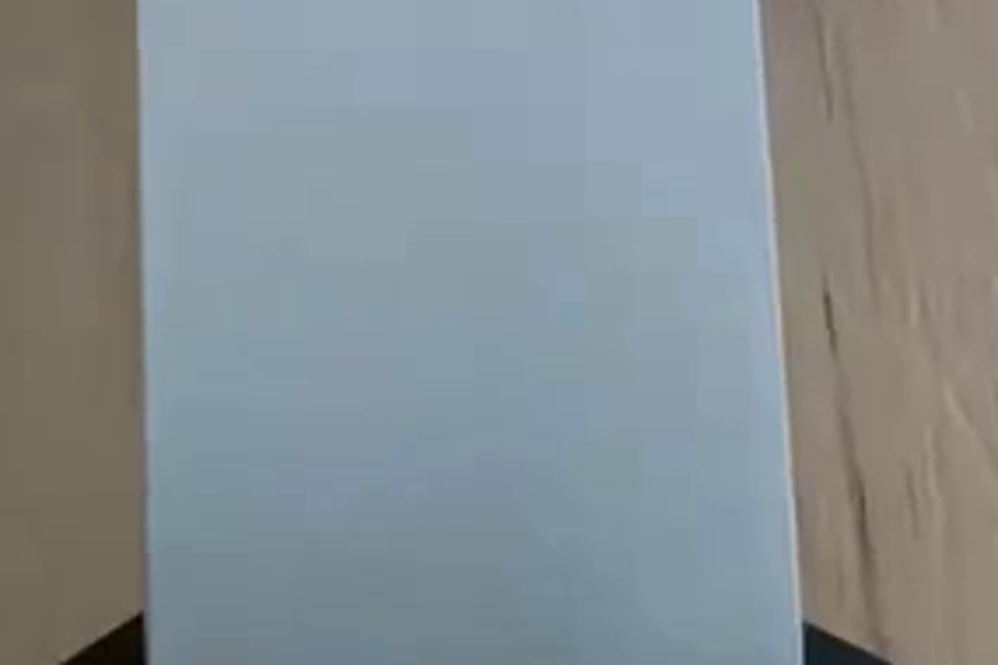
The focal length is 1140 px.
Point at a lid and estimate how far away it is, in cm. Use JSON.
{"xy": [463, 456], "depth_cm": 8.0}
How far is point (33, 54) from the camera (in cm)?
14.0
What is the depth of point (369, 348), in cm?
8.0
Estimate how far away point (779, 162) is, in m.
0.137
